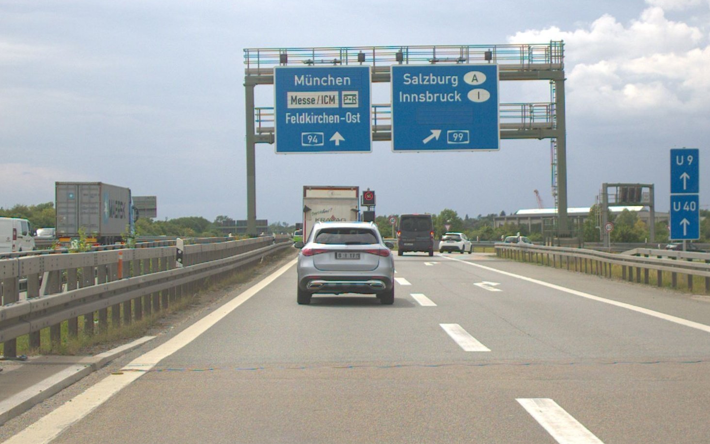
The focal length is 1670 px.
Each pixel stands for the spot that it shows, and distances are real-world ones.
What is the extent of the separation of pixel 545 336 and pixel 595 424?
10221mm

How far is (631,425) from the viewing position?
12.6m

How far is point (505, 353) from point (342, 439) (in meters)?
8.22

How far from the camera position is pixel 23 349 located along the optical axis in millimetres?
17271

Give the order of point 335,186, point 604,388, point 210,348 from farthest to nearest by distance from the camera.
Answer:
point 335,186
point 210,348
point 604,388

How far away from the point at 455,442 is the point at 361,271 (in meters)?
19.4

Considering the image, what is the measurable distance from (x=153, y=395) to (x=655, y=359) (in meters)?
6.65

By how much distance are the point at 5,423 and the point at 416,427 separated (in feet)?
9.87

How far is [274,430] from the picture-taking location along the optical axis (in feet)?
39.7

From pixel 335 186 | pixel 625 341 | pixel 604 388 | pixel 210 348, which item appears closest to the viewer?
pixel 604 388

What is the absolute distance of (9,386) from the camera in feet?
47.5

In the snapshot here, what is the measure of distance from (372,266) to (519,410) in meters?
17.6

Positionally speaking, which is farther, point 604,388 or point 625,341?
point 625,341

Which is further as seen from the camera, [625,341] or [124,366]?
[625,341]

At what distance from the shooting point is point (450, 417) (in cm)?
1299

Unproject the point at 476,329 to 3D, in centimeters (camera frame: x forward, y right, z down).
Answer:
(2442, 178, 156)

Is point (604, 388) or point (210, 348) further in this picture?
point (210, 348)

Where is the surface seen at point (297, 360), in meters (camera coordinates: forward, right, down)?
(18.24, -0.63, 1.51)

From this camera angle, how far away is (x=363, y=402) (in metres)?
14.1

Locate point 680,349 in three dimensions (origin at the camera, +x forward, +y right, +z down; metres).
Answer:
(20.21, 3.94, 1.53)

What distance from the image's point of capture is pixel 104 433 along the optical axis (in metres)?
11.9

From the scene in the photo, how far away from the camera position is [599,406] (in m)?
13.8

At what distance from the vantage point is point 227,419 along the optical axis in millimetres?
12876
